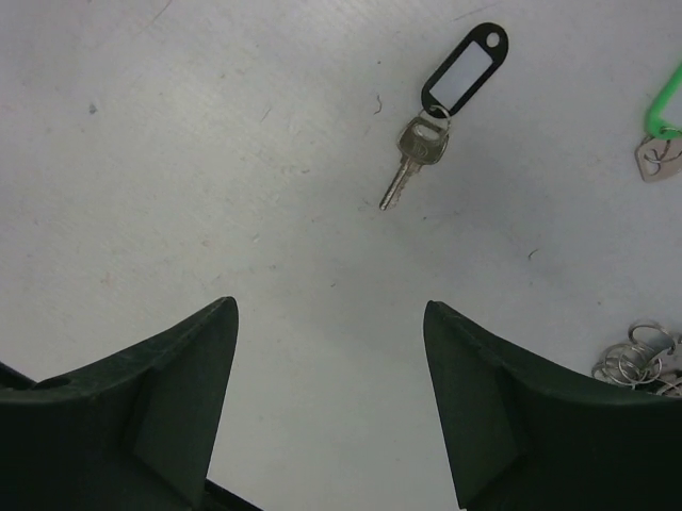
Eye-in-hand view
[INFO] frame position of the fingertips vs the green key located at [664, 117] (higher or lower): Lower.
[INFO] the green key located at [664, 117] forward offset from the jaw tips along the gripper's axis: 9.8 centimeters.
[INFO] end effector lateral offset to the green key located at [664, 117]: 16.0 centimeters right.
